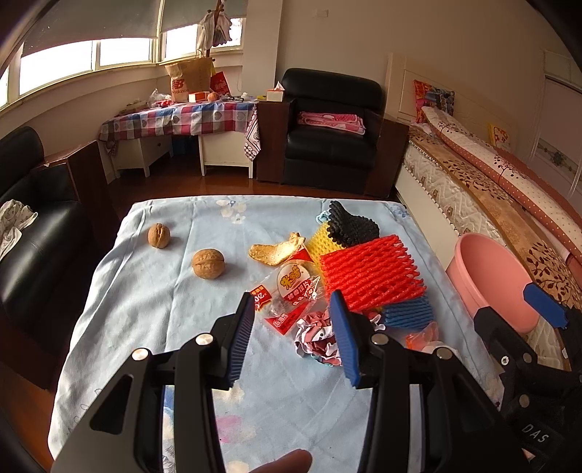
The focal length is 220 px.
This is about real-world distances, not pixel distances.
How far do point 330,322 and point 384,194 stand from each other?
4.612 ft

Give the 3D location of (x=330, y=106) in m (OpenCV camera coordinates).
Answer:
(0.291, -1.004, 1.460)

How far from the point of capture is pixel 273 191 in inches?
54.34

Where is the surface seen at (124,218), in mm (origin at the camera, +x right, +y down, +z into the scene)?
(-289, -36, 308)

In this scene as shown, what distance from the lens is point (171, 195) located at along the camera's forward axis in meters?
1.29

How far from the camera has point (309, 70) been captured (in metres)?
1.41

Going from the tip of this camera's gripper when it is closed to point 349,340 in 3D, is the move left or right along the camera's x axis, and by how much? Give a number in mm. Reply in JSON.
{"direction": "right", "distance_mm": 23}

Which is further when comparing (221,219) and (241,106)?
(241,106)

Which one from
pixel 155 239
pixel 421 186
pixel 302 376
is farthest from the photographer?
pixel 421 186

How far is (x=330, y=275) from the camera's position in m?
0.20

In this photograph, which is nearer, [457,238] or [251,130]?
[457,238]

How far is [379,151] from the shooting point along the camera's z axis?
48.10 inches

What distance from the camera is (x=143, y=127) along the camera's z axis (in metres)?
1.17

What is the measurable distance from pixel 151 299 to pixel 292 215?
0.796ft

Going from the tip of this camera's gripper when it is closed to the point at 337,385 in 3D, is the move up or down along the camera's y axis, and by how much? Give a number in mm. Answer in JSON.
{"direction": "down", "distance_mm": 102}

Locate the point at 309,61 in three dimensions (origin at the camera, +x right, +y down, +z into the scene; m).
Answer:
(0.148, -1.477, 1.419)

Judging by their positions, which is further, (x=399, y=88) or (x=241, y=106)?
(x=399, y=88)

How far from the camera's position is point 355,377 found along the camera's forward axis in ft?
0.21

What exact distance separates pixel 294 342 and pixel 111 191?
1858mm

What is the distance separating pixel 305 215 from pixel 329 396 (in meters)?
0.27

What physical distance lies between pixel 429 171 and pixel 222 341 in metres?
1.22

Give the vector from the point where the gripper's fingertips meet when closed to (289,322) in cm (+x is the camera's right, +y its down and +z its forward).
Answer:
(-0.2, 4.4, 7.3)

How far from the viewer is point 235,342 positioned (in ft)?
0.26

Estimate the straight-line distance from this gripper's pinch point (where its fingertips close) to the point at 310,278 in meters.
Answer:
0.11

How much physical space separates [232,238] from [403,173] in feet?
4.29

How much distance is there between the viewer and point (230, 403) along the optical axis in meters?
0.15

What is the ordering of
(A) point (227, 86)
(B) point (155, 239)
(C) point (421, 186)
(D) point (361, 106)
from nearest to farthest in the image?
(B) point (155, 239), (C) point (421, 186), (D) point (361, 106), (A) point (227, 86)
